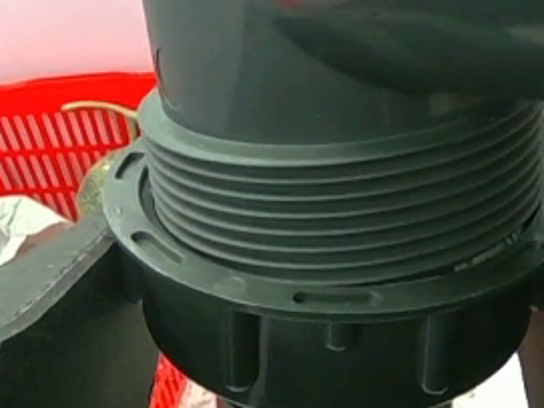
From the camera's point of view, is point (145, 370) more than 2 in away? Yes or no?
Yes
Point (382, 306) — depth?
9.3 cm, roughly.
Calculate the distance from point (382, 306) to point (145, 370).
About 5.6 cm, straight-line.
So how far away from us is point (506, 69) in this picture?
It's roughly 7.4 cm from the lens.
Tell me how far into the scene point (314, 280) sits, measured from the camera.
It's about 9.6 cm away.
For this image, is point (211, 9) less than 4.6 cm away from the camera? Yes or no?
No
